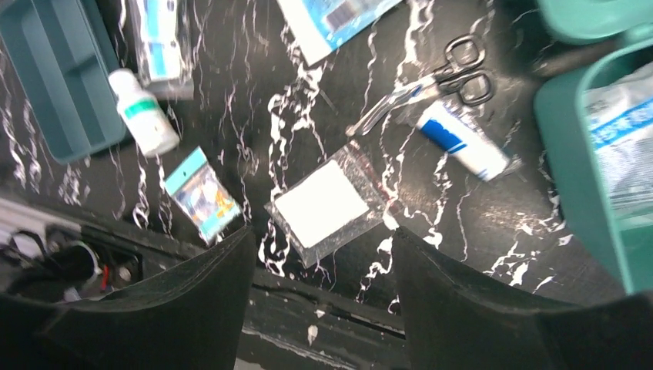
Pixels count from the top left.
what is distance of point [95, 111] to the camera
46 centimeters

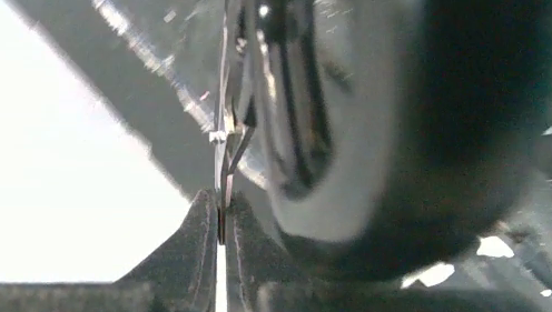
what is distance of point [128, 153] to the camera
30 centimeters

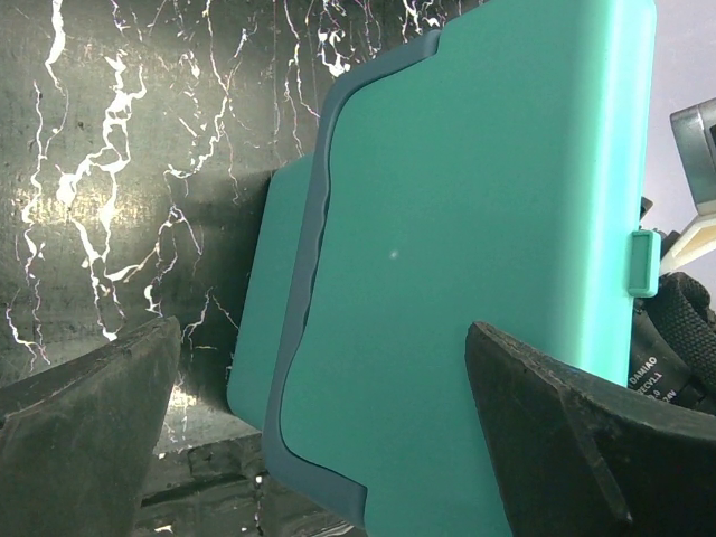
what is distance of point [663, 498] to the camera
7 centimeters

